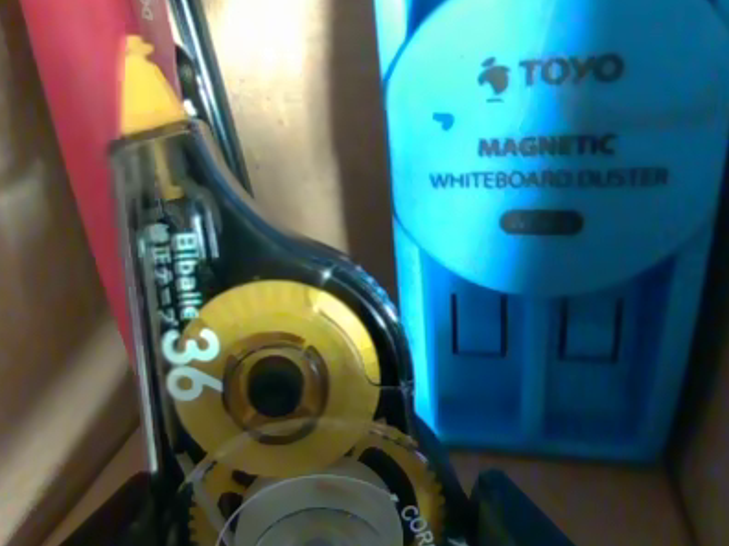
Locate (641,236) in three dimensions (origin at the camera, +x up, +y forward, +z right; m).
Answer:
(0.006, 0.100, 0.044)

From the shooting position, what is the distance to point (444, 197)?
10.4cm

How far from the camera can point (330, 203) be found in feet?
0.449

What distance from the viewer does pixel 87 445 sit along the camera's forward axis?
137mm

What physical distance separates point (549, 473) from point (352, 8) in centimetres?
10.5

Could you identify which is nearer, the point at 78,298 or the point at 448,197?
the point at 448,197

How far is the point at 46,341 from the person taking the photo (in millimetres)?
125

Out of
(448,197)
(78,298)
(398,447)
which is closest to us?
(398,447)

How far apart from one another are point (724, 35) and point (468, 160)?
0.122ft

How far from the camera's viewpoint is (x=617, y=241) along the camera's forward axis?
0.101 m

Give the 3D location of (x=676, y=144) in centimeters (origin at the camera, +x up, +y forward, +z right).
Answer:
(1.9, 9.3, 4.6)

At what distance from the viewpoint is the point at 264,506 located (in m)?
0.078

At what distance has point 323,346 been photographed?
0.262 ft

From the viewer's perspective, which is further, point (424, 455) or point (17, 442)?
point (17, 442)

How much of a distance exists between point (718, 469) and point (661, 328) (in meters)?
0.026

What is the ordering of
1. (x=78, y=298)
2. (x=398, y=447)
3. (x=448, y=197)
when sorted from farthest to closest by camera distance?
1. (x=78, y=298)
2. (x=448, y=197)
3. (x=398, y=447)

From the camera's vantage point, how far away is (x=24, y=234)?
0.118 metres

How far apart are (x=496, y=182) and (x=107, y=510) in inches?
3.00

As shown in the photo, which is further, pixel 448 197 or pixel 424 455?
pixel 448 197

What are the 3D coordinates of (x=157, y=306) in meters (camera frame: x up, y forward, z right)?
(-0.005, 0.079, -0.028)

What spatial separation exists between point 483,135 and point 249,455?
60 mm

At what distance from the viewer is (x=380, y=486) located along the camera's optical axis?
3.11 inches

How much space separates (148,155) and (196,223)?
0.012 meters
